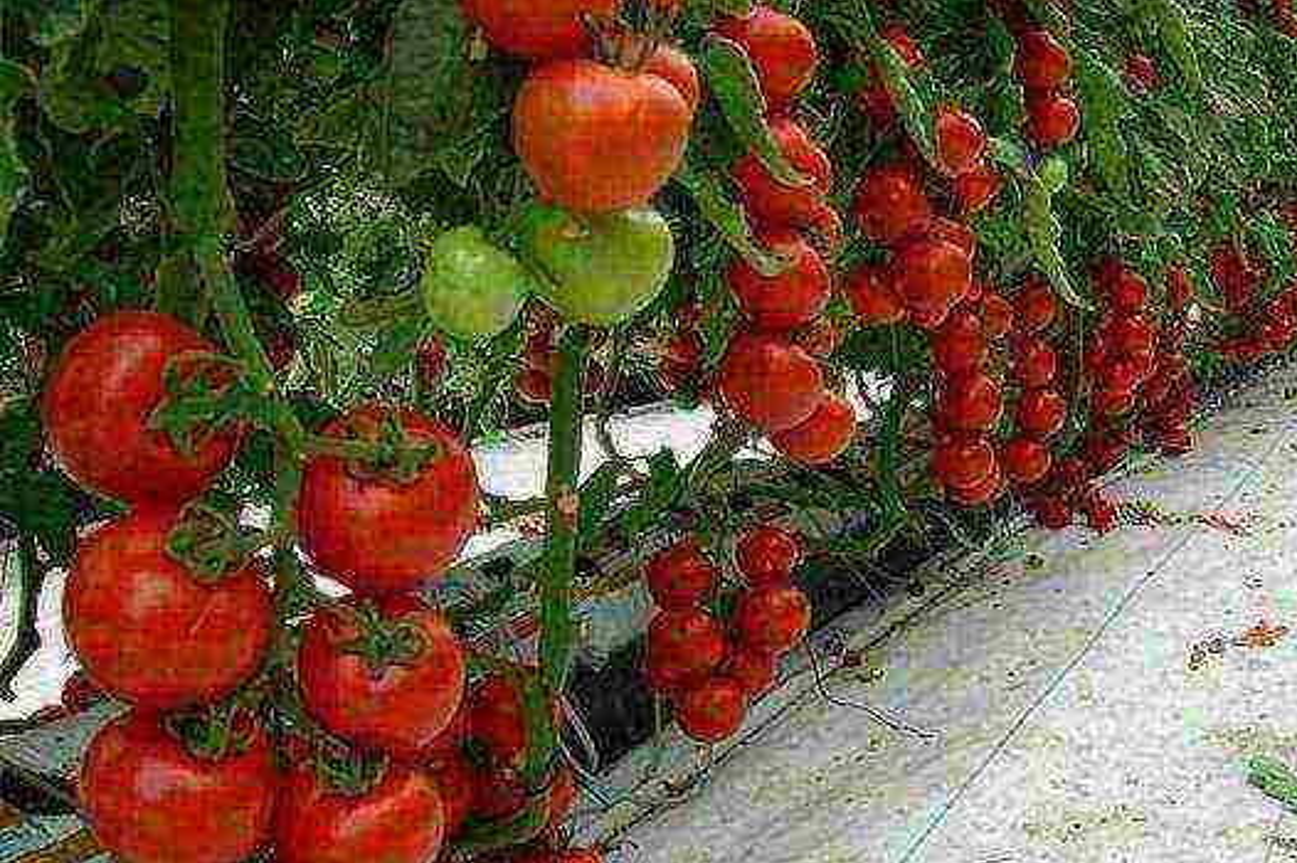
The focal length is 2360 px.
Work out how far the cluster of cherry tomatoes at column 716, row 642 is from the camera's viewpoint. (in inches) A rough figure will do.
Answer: 70 in
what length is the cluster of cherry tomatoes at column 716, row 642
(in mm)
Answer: 166 mm
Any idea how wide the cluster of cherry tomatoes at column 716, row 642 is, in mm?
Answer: 112 mm
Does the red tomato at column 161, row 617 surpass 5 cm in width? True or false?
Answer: true
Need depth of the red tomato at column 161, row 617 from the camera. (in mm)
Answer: 881 mm
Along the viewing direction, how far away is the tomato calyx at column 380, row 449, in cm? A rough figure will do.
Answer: 92 cm
